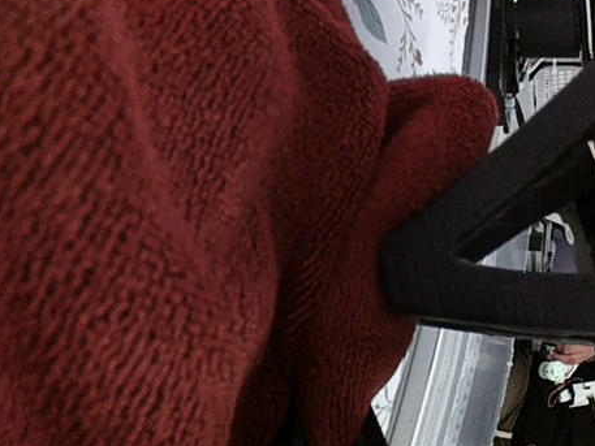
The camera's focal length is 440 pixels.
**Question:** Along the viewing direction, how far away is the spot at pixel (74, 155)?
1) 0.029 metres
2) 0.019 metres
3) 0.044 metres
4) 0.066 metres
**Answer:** 3)

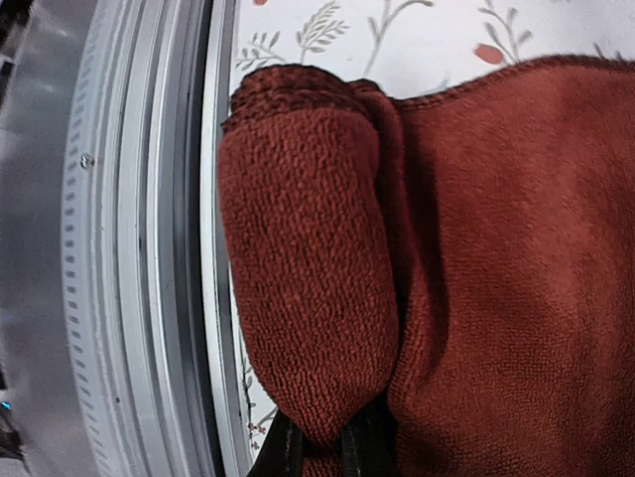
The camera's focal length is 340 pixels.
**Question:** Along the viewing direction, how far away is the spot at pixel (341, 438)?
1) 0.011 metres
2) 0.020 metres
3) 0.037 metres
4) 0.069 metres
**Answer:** 4)

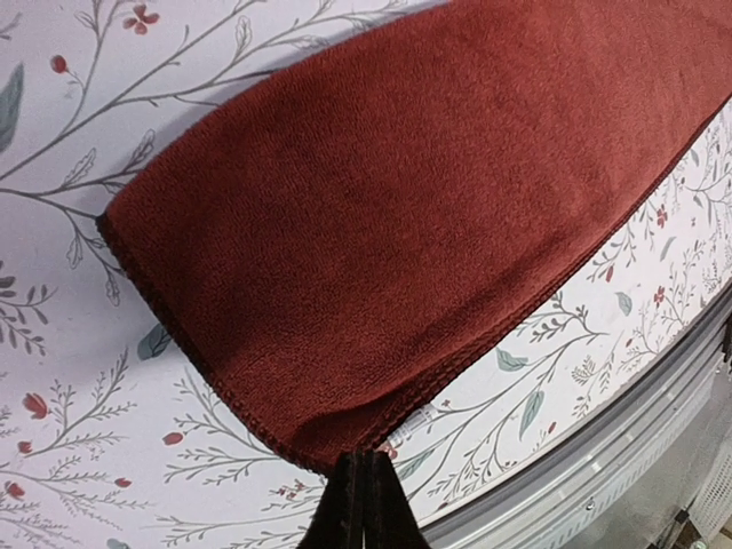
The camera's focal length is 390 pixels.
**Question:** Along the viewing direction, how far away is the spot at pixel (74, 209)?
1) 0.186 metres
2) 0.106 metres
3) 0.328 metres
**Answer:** 2)

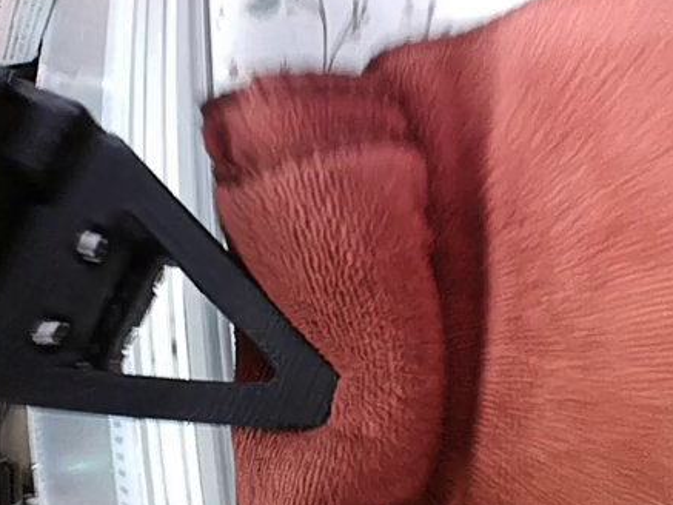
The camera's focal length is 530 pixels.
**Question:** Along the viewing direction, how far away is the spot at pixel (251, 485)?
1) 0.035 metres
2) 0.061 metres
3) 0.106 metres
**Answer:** 3)

